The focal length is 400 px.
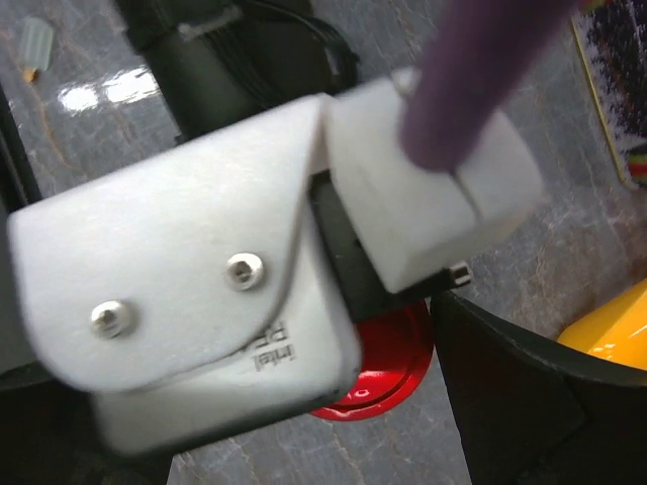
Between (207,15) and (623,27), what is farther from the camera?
(623,27)

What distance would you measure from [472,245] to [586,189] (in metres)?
0.284

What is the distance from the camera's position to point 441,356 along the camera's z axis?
13.9cm

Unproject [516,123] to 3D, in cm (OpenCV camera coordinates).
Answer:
(12.8, -7.9, 25.9)

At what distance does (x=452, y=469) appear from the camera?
30.8cm

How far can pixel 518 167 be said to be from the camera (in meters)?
0.037

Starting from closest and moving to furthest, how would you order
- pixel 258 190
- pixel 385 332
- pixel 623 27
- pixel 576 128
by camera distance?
1. pixel 258 190
2. pixel 385 332
3. pixel 623 27
4. pixel 576 128

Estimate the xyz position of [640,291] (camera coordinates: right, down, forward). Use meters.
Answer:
(0.190, 0.029, 0.233)

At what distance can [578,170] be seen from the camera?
267mm

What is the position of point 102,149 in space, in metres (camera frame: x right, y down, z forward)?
(-0.138, -0.059, 0.246)

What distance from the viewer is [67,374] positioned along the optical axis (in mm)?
55

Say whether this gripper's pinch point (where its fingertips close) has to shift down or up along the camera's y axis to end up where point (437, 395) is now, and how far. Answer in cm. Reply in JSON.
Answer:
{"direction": "down", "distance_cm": 9.3}

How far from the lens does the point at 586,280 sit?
28.3cm

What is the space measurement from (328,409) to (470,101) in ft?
0.446

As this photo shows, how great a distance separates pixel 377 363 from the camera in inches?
5.63

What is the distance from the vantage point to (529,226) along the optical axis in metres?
0.273

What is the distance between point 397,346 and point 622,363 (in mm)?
204

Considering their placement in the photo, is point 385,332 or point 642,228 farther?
point 642,228

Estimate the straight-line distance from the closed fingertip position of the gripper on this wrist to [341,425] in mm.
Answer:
186

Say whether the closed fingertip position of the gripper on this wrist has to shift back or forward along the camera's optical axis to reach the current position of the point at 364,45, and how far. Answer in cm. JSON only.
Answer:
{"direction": "forward", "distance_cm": 9.5}

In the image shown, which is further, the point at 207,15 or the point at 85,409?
the point at 207,15

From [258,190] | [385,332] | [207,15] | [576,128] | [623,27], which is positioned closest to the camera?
[258,190]

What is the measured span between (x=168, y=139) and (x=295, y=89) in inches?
6.40

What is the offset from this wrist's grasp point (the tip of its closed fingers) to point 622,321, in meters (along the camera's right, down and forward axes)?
(0.183, 0.026, 0.086)

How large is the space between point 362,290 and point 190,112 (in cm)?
8.6

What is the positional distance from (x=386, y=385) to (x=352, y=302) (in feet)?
0.326

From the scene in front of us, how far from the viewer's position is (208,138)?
5.9 centimetres
